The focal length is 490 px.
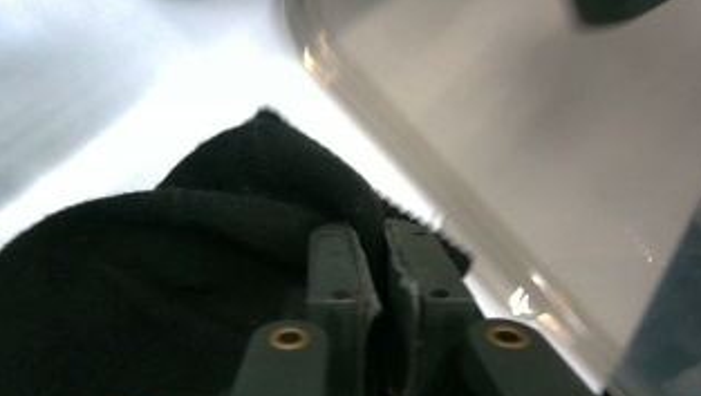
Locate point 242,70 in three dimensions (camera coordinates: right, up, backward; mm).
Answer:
(-34, 41, -156)

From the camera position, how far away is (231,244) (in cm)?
11.3

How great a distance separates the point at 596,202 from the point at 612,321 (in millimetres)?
44

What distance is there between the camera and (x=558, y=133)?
19.0 cm

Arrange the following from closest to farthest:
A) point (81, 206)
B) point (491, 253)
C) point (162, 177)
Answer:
1. point (81, 206)
2. point (162, 177)
3. point (491, 253)

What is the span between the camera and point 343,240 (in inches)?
4.01

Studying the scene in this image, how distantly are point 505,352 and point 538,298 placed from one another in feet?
0.356

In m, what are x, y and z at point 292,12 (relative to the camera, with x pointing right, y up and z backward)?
(-0.020, 0.062, -0.165)

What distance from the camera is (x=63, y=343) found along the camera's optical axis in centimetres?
9.0

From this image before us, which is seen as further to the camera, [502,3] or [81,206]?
[502,3]

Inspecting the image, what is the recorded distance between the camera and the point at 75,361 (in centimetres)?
8.9

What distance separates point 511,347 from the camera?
0.213ft

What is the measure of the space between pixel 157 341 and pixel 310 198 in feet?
0.163

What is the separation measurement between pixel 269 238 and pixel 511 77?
12.4 cm

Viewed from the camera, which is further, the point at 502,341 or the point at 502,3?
the point at 502,3

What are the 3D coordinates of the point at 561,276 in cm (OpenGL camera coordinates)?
(7.2, -2.7, -16.9)

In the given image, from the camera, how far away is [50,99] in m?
0.133

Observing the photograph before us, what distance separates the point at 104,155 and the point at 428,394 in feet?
0.357

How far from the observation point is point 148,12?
151 mm

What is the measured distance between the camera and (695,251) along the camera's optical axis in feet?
0.637

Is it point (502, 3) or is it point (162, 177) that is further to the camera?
point (502, 3)

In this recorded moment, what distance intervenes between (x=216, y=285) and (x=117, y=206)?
0.093ft

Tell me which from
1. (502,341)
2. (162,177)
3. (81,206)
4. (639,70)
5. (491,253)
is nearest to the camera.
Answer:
(502,341)
